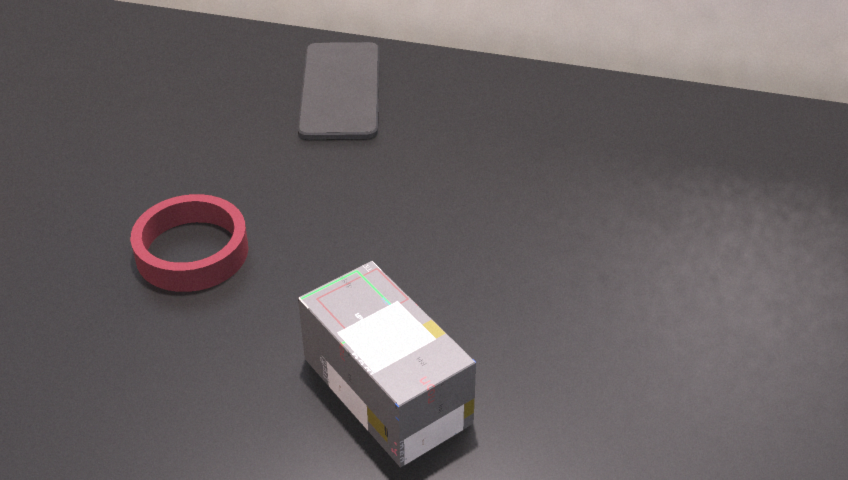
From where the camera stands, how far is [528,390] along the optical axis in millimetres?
845

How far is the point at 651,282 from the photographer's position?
0.93 m

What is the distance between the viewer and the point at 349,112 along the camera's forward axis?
1.09 m

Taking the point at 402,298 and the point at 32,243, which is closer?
the point at 402,298

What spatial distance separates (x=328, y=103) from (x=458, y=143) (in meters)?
0.14

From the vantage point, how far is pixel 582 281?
929mm

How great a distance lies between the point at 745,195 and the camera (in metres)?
1.01

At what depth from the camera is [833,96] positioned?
1197 mm

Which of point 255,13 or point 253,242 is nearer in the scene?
point 253,242

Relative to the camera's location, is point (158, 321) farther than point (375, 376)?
Yes

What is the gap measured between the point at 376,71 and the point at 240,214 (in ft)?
0.85

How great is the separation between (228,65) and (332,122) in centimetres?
15.7

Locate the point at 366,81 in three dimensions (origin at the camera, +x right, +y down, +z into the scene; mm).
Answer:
(-57, -157, 1125)

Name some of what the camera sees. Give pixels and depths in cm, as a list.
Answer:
- phone [340, 91]: 111.3 cm
- box [388, 362]: 77.6 cm

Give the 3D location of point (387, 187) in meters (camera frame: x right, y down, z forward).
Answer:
(-0.033, -0.047, 1.018)

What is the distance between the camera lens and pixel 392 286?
0.83 meters

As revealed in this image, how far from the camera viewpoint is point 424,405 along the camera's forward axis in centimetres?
76.6

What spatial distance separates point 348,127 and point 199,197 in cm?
17.1
